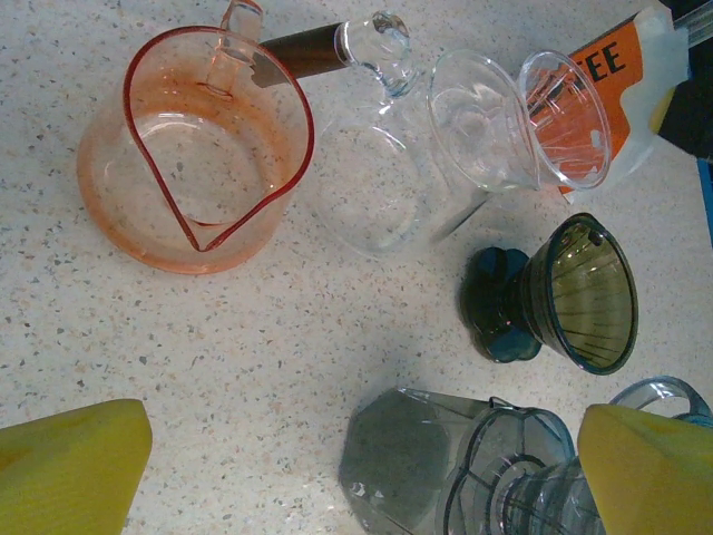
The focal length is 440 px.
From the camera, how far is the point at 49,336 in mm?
198

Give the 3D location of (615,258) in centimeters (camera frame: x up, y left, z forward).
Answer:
(0.7, -19.1, 31.7)

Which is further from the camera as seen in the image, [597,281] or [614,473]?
[597,281]

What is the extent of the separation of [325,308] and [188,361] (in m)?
0.087

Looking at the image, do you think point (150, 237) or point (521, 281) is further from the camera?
point (521, 281)

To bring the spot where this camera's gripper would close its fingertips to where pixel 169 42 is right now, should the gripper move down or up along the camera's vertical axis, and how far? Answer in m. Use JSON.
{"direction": "up", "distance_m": 0.123}

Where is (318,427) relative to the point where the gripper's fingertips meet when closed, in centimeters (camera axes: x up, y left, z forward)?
(-6.2, 2.4, 16.6)

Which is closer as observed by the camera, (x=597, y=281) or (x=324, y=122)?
(x=324, y=122)

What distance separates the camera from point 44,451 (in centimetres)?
6.7

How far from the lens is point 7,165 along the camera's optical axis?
0.201 m

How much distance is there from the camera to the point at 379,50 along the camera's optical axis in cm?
19.8

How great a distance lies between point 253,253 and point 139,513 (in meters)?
0.141

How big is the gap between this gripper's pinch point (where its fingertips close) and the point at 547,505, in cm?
11.0

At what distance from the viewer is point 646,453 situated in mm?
72

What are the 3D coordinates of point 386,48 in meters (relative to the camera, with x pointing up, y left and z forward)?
(0.100, -0.014, 0.197)

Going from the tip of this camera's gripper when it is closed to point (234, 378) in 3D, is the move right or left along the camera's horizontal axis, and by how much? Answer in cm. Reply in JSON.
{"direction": "left", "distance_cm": 6.8}

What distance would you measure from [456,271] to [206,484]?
22.3cm

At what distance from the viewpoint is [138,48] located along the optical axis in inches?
9.49

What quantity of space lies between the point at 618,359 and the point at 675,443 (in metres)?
0.259

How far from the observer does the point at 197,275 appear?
0.237 metres

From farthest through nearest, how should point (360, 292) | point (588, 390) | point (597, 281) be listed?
point (588, 390) > point (597, 281) > point (360, 292)

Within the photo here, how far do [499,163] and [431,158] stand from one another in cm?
12.8

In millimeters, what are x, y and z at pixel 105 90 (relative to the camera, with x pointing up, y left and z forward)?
(94, 134, 228)

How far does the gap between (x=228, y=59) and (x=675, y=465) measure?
0.217 meters

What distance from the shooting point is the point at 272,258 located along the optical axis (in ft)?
0.860

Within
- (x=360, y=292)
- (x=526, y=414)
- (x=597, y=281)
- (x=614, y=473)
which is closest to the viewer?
(x=614, y=473)

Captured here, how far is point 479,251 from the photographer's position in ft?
1.169
